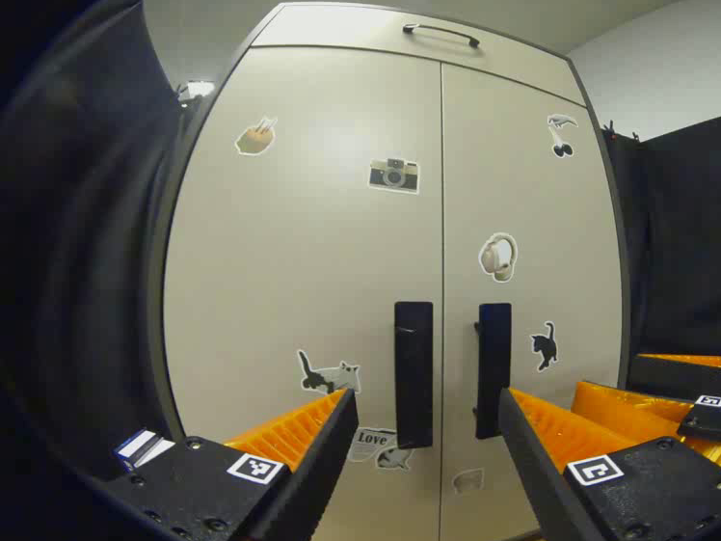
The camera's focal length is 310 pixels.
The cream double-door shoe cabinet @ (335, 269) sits 10.1 inches from the camera.
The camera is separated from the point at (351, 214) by 10.4 inches.
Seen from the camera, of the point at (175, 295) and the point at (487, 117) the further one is the point at (487, 117).
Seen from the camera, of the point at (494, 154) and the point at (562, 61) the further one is the point at (562, 61).
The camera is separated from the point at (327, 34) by 11.3 inches.
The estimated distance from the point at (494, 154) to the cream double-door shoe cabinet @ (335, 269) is 8.6 inches.
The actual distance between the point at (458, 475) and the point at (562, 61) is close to 28.7 inches.
